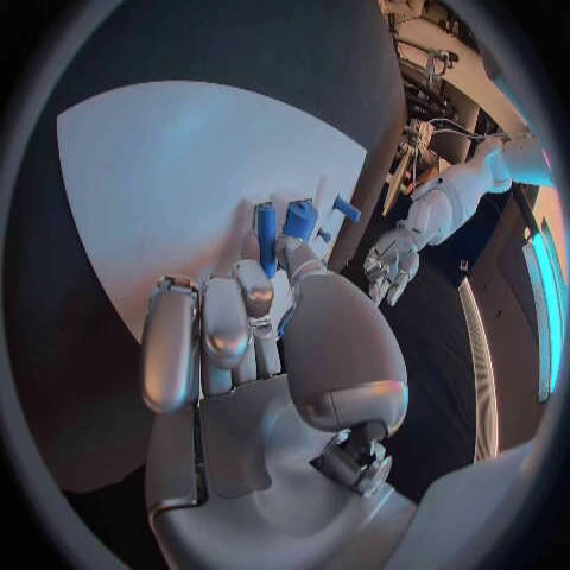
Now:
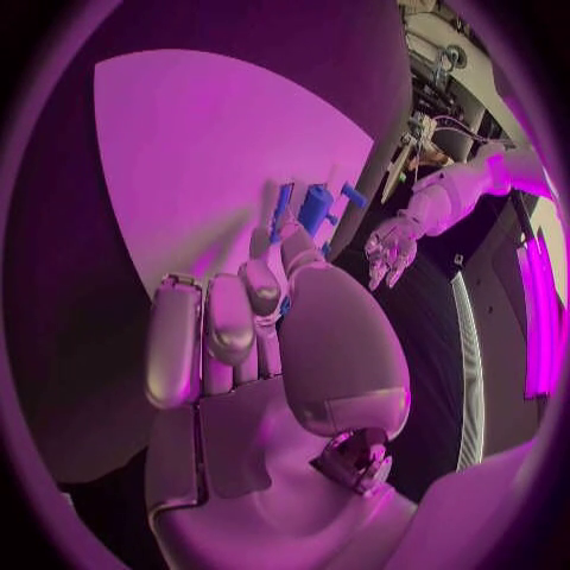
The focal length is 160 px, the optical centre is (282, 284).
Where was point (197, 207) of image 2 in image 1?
[166, 234]
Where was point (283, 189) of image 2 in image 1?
[258, 209]
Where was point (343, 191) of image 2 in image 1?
[336, 206]
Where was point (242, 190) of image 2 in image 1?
[214, 213]
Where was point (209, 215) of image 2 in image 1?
[180, 241]
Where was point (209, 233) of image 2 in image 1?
[182, 259]
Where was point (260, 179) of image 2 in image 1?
[234, 201]
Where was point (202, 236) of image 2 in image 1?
[174, 263]
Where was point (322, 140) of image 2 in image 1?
[304, 153]
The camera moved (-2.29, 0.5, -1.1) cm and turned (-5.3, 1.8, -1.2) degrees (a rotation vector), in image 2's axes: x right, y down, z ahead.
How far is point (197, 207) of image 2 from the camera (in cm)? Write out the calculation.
In image 1: (166, 234)
Lens distortion: too large to triangulate
Depth by eye ≈ 9.4 cm
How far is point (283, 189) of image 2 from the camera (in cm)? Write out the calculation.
In image 1: (258, 209)
Lens distortion: too large to triangulate
Depth by eye ≈ 12.9 cm
